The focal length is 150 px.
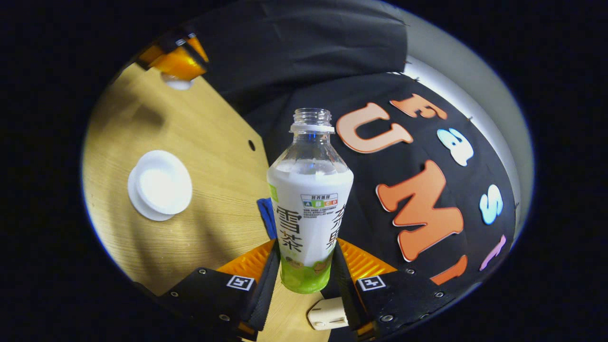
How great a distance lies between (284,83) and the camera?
0.686m

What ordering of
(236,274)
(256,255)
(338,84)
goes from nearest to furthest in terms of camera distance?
(236,274) < (256,255) < (338,84)

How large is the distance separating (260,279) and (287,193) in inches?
2.74

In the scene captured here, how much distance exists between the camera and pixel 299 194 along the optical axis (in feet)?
0.268

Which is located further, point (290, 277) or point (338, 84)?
point (338, 84)

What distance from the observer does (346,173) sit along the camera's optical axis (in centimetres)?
8.8

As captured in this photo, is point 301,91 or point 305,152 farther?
point 301,91

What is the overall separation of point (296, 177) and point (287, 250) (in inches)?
2.86

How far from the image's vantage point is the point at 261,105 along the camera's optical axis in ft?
2.487

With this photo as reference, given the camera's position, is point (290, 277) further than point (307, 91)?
No

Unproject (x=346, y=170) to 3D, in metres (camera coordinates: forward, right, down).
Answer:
(0.090, 0.027, -0.008)

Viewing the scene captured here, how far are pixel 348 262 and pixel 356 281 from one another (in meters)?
0.028

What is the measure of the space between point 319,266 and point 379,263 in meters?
0.054

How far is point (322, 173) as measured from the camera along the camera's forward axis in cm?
8.1

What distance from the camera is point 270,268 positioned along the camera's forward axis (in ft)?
0.286

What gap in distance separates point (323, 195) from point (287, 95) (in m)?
0.894

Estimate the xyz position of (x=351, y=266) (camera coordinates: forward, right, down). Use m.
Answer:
(0.087, 0.036, 0.073)

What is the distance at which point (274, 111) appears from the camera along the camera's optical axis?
29.92 inches

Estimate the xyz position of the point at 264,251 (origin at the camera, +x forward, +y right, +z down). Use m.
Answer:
(0.110, -0.035, 0.070)

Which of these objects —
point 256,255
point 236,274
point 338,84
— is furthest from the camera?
point 338,84

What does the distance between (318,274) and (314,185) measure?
107 mm

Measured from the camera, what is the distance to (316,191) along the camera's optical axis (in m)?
0.080

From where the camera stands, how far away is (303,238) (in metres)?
0.094
